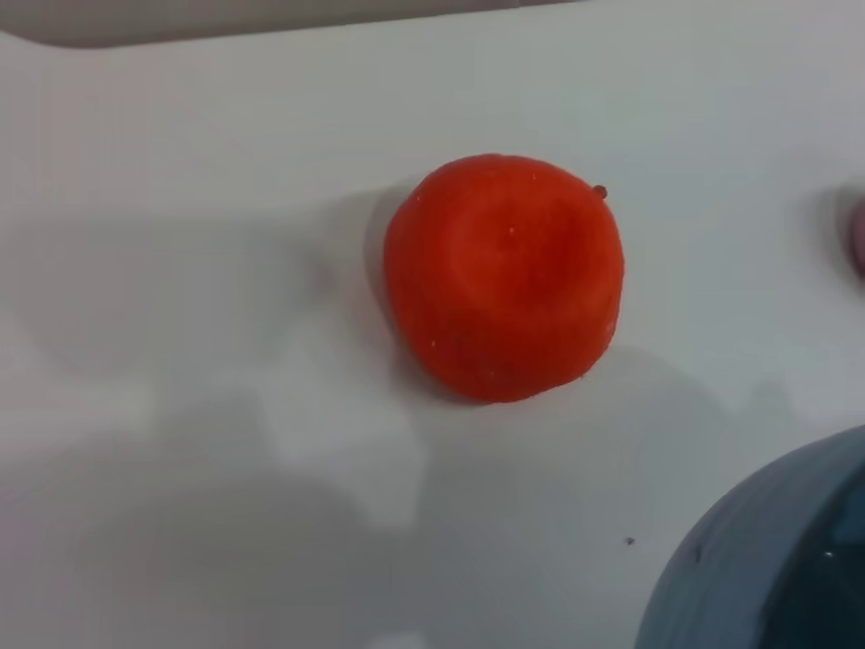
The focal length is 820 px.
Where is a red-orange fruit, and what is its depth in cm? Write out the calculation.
Pixel: (504, 277)
Edges: (503, 156), (503, 402)
Apparent size = 402 − 156 = 246 px
Physical size ≈ 8.1 cm
Distance = focal length × physical size ÷ apparent size = 820 × 8.1 ÷ 246 = 27.0 cm
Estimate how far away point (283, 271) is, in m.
0.28
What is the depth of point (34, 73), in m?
0.28
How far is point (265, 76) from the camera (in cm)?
31.0
